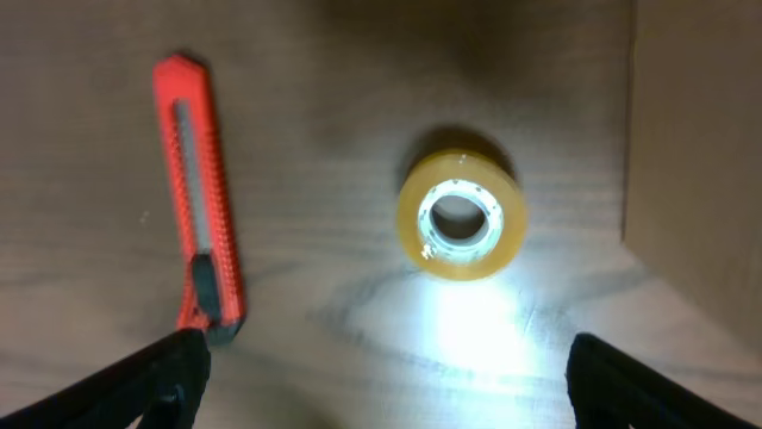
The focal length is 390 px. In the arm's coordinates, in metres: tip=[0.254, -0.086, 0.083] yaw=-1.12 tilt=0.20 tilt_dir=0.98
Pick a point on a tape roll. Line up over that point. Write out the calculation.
Tape roll: pixel (456, 173)
Going straight down, the gripper lands at: (401, 243)
Offset right in the image ≈ 0.022 m
Offset up in the image ≈ 0.032 m
Image right, in the arm's axes = (cos(yaw), sin(yaw)) = (cos(-1.12), sin(-1.12)) = (0.436, -0.900)
Image up, in the arm's axes = (-sin(yaw), cos(yaw)) = (0.900, 0.436)
Move = offset right * image right + offset up * image up = 0.022 * (0.436, -0.900) + 0.032 * (0.900, 0.436) = (0.038, -0.006) m
Goal = tip + move = (0.254, -0.086) + (0.038, -0.006) = (0.292, -0.092) m
Length of the move = sqrt(0.038^2 + (-0.006)^2) = 0.038 m
Lined up before the move (within 0.02 m)? 0.038 >= 0.02, so no
